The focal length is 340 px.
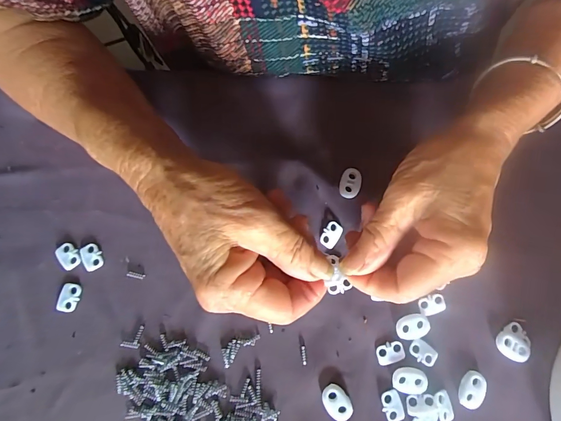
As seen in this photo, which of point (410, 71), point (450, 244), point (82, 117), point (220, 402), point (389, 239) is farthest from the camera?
point (410, 71)

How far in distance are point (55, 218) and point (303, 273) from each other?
0.625 ft

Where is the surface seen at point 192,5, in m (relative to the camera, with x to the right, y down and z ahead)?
(-0.052, -0.122, 0.211)

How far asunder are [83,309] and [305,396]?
162mm

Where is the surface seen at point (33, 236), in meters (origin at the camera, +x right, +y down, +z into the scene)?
(-0.174, 0.018, 0.262)

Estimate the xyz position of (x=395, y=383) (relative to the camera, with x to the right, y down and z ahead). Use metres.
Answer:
(0.076, 0.114, 0.220)

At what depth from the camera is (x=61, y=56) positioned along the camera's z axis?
0.735 ft

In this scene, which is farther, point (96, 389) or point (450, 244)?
point (96, 389)

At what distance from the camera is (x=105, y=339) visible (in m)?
0.242

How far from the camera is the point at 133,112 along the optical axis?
217 mm

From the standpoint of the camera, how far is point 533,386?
0.687 ft

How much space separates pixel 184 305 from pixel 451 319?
18.3 centimetres

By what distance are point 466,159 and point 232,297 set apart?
0.463ft

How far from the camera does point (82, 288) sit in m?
0.253

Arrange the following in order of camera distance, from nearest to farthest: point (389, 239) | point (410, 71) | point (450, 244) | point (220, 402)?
point (450, 244) → point (389, 239) → point (220, 402) → point (410, 71)

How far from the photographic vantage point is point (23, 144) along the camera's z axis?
0.927ft

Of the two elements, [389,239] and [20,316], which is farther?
[20,316]

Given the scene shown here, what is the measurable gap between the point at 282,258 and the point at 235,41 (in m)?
0.153

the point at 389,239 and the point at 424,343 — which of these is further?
the point at 424,343

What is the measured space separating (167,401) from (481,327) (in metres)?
0.214

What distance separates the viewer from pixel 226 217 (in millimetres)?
173

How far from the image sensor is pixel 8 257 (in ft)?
0.860

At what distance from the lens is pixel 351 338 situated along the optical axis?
0.230 meters
